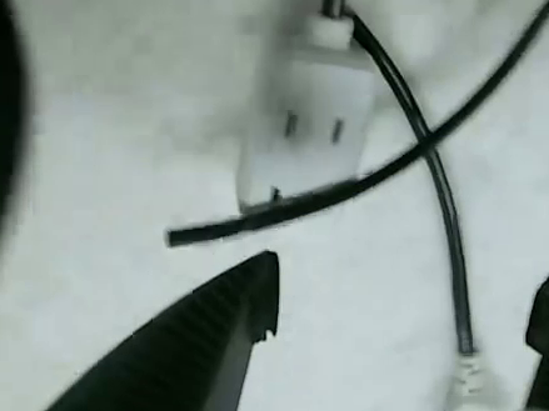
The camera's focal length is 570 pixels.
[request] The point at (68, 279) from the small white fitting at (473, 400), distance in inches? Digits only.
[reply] 6.0
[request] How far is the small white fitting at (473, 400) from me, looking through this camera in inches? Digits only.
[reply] 8.3
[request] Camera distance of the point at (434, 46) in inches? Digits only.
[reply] 6.0
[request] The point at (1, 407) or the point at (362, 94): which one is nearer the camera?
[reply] point at (362, 94)
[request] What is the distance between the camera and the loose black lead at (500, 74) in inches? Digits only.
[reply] 5.8
